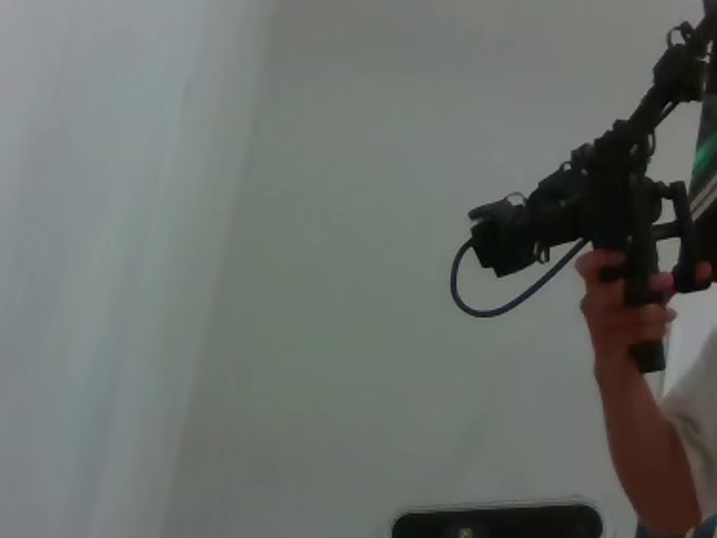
The spot at <339, 318> has a depth from the camera of one hundred seventy-nine centimetres.
Of the two, the spot at <33, 440> and the spot at <409, 12>, the one nearest the camera is the spot at <33, 440>.
Relative to the camera, the spot at <316, 398> sits at a depth of one hundred seventy-six centimetres.
